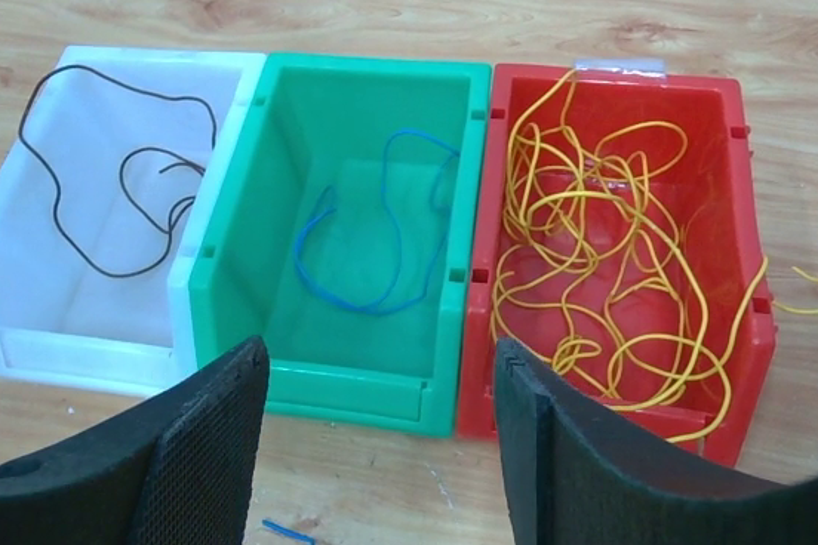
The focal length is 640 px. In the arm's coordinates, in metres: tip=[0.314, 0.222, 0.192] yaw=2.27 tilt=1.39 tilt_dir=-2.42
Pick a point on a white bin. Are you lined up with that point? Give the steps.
White bin: at (45, 348)
Spot straight below the gripper: (431, 499)
Error right in the image: about -0.187 m
Error up in the image: about 0.064 m
Image right, in the arm's axes = (cos(yaw), sin(yaw)) = (cos(2.27), sin(2.27)) = (-0.644, 0.765)
Image up, in the arm's axes = (-sin(yaw), cos(yaw)) = (-0.765, -0.644)
Move = error right * image right + error up * image up = -0.187 * (-0.644, 0.765) + 0.064 * (-0.765, -0.644) = (0.071, -0.184) m
Target = tip + move = (0.314, 0.222) + (0.071, -0.184) = (0.385, 0.038) m
Length of the move = sqrt(0.071^2 + (-0.184)^2) = 0.197 m
Lined up (within 0.02 m)? 0.197 >= 0.02, so no
